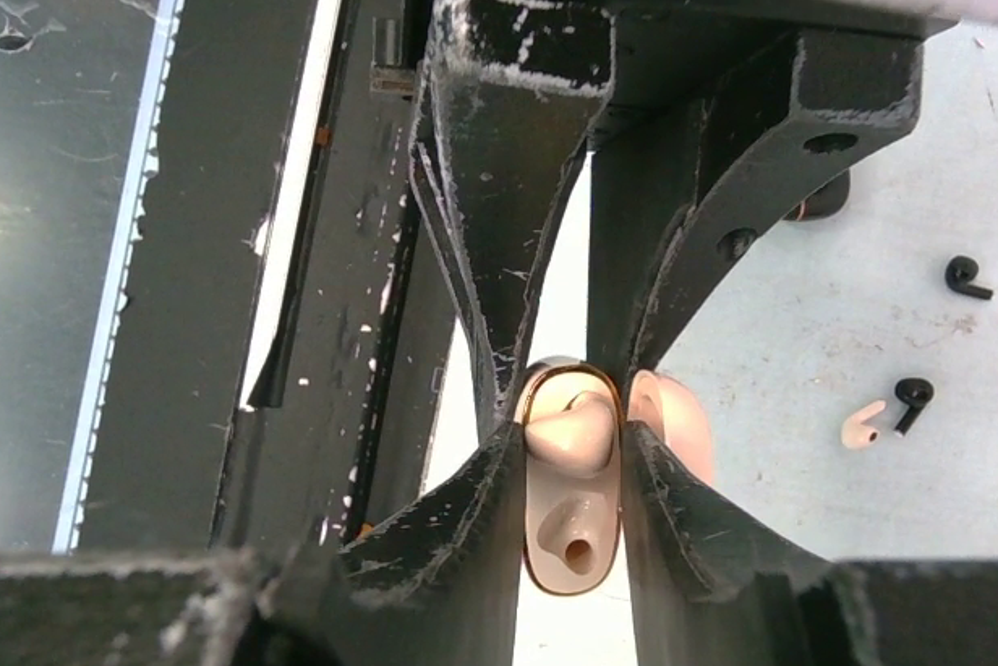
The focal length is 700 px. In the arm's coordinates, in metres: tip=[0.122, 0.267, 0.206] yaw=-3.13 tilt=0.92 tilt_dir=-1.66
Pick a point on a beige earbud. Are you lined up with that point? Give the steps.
Beige earbud: pixel (569, 431)
Spot straight below the gripper: (526, 398)
Gap right in the picture ≈ -0.001 m
Gap up in the picture ≈ 0.001 m
Picture right, in the arm's axes = (cos(yaw), sin(yaw)) = (cos(-3.13), sin(-3.13)) = (-1.000, -0.012)
Picture up, in the arm's axes = (-sin(yaw), cos(yaw)) = (0.012, -1.000)
Move = gap right × picture right + gap up × picture up = -0.001 × (-1.000, -0.012) + 0.001 × (0.012, -1.000) = (0.001, -0.001) m
Target = tip + move = (0.122, 0.267) + (0.001, -0.001) = (0.123, 0.266) m
Distance to move = √(0.001² + (-0.001)²) = 0.001 m
Lined up (within 0.02 m)? 0.001 < 0.02, so yes
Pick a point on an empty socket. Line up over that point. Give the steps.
Empty socket: pixel (579, 555)
Spot straight below the gripper: (526, 398)
Gap right in the picture ≈ 0.003 m
Gap up in the picture ≈ -0.029 m
Picture right, in the arm's axes = (cos(yaw), sin(yaw)) = (cos(-3.13), sin(-3.13)) = (-1.000, -0.012)
Picture up, in the arm's axes = (-sin(yaw), cos(yaw)) = (0.012, -1.000)
Move = gap right × picture right + gap up × picture up = 0.003 × (-1.000, -0.012) + (-0.029) × (0.012, -1.000) = (-0.003, 0.029) m
Target = tip + move = (0.122, 0.267) + (-0.003, 0.029) = (0.119, 0.296) m
Distance to move = √((-0.003)² + 0.029²) = 0.029 m
Lined up before the move (within 0.02 m)? 0.029 ≥ 0.02, so no
